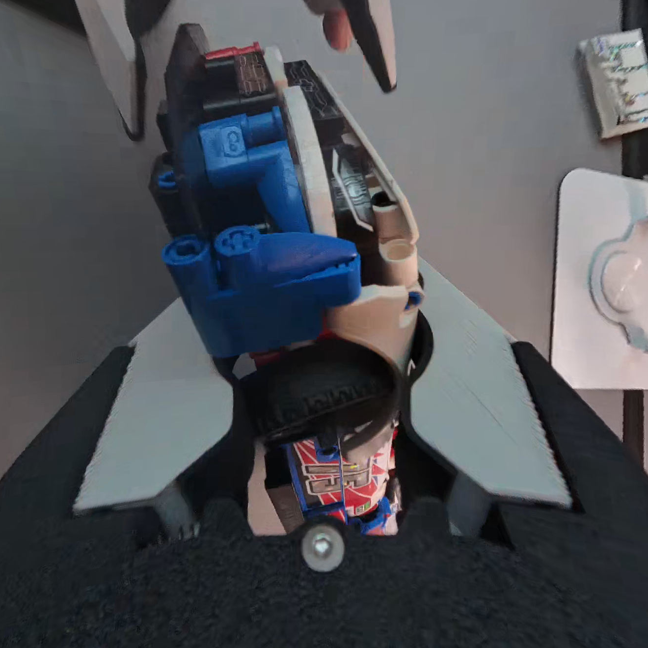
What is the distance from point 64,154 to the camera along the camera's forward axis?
267 millimetres

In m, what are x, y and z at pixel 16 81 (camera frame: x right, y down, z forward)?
(-0.207, -0.165, 0.256)

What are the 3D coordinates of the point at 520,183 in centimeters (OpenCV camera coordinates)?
(19.4, -14.1, 37.6)

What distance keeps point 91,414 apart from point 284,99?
0.081m

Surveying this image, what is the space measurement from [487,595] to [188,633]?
35mm

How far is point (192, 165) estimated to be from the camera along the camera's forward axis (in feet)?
0.253

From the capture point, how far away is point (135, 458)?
6.9cm

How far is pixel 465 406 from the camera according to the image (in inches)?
3.06

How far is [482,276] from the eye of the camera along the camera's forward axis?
0.370 metres

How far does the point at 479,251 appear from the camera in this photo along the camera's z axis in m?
0.368

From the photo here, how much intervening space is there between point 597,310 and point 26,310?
1.656 feet

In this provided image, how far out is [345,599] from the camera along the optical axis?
0.050 metres

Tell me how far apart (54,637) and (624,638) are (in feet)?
0.214

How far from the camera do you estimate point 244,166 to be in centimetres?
7.5

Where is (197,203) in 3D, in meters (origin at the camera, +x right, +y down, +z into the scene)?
(-0.025, -0.025, 0.077)

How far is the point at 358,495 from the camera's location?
12.4 centimetres
